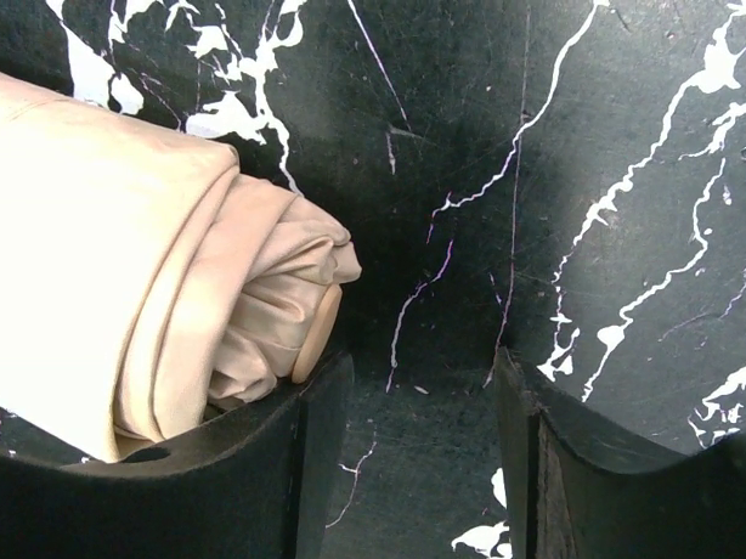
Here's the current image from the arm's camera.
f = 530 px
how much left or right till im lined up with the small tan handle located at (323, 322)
1.9 cm left.
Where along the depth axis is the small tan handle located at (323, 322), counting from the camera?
~11.9 cm.
